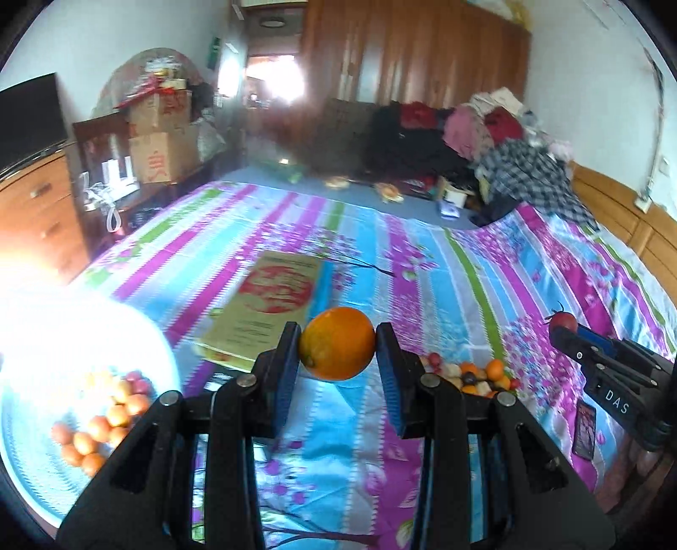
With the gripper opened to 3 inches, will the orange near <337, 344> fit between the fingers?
yes

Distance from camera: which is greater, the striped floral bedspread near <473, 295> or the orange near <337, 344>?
striped floral bedspread

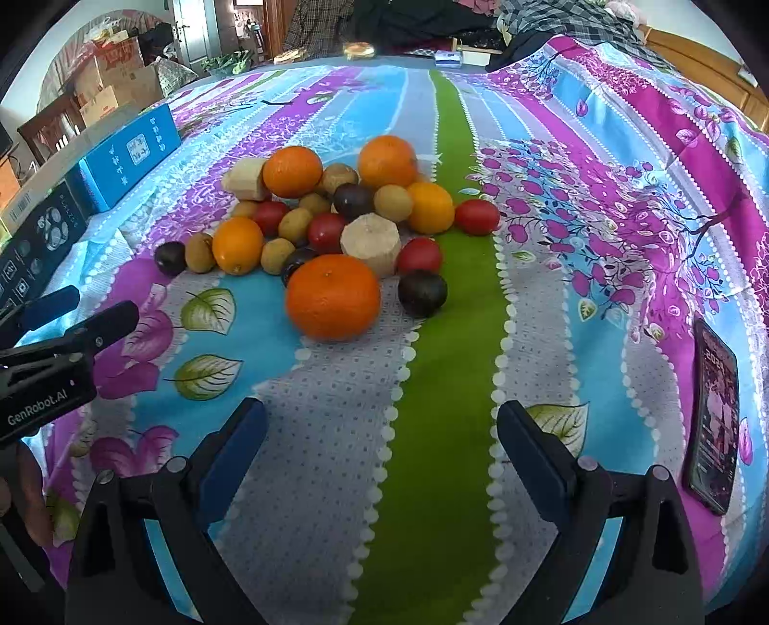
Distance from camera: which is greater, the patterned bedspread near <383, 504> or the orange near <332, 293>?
orange

